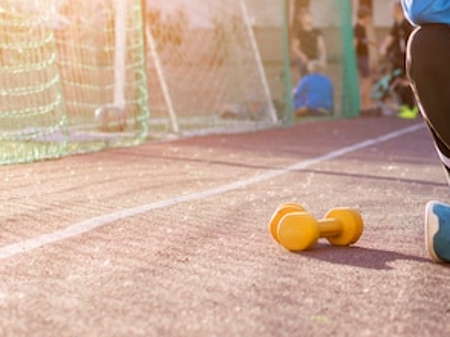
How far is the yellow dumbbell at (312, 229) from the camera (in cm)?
311.1
